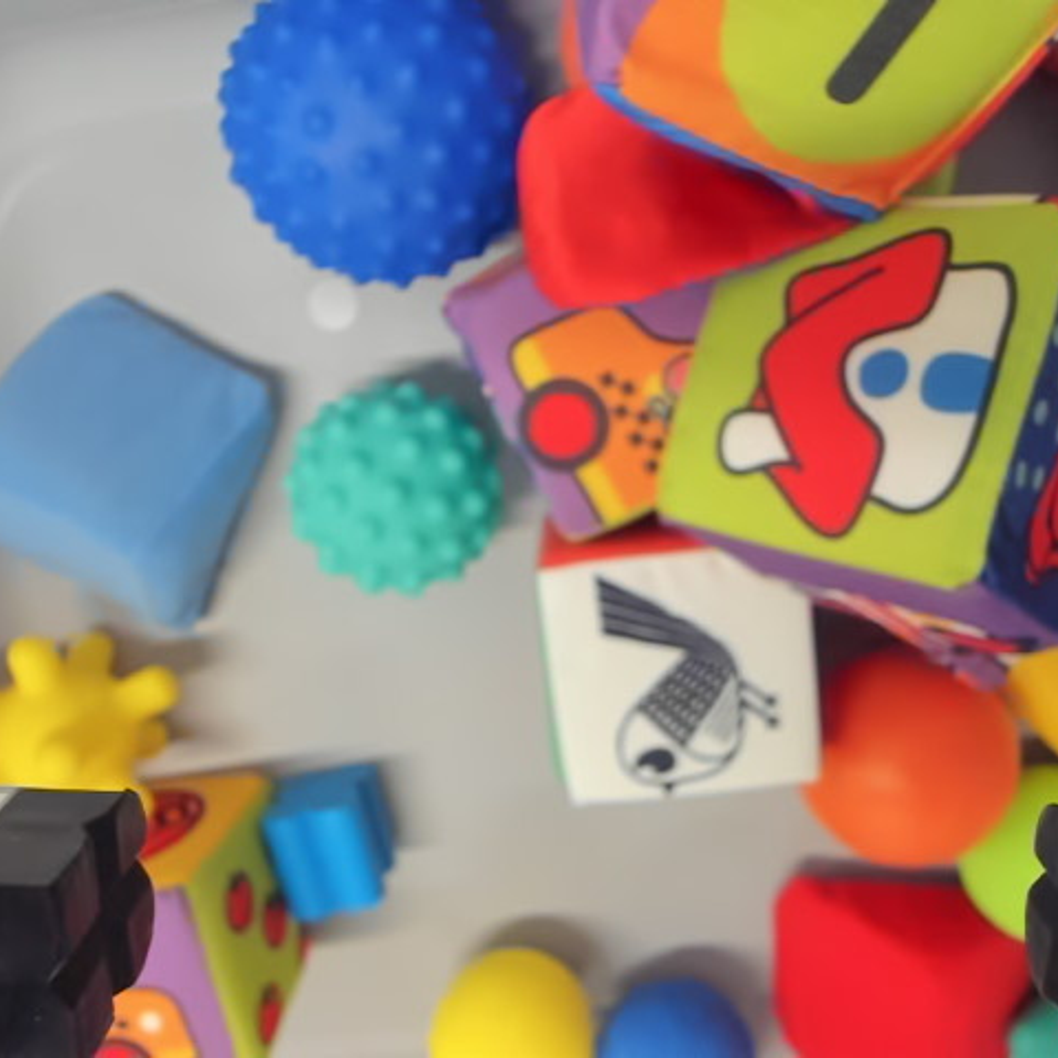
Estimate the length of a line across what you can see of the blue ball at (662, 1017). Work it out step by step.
Real size ≈ 5.0 cm
Edge pixels: (607, 1017), (741, 1017)
Apparent size = 741 - 607 = 134 px
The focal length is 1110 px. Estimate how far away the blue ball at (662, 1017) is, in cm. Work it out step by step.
Distance from the camera = focal length · real size / apparent size = 1110 · 5.0 / 134 = 41.4 cm
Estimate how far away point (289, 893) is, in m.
0.400
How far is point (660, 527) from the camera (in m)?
0.328
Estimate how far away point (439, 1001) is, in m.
0.450
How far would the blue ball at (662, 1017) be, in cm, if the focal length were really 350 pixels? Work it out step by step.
Distance from the camera = focal length · real size / apparent size = 350 · 5.0 / 134 = 13.1 cm
